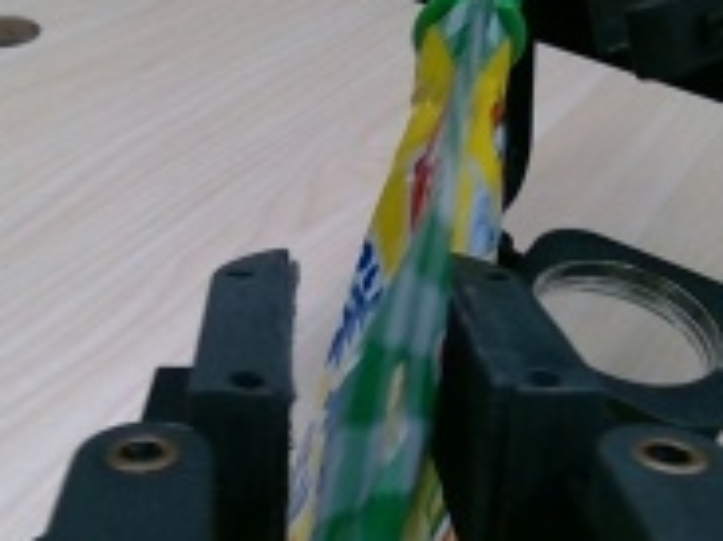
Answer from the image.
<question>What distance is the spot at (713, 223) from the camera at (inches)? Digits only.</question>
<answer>18.4</answer>
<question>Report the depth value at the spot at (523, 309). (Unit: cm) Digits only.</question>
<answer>9.9</answer>
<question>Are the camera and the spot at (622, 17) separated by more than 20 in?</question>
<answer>No.</answer>
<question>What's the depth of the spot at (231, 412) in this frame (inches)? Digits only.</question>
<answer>3.2</answer>
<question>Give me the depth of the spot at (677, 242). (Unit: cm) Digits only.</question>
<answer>44.7</answer>
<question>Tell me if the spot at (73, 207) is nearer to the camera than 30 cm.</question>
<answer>No.</answer>
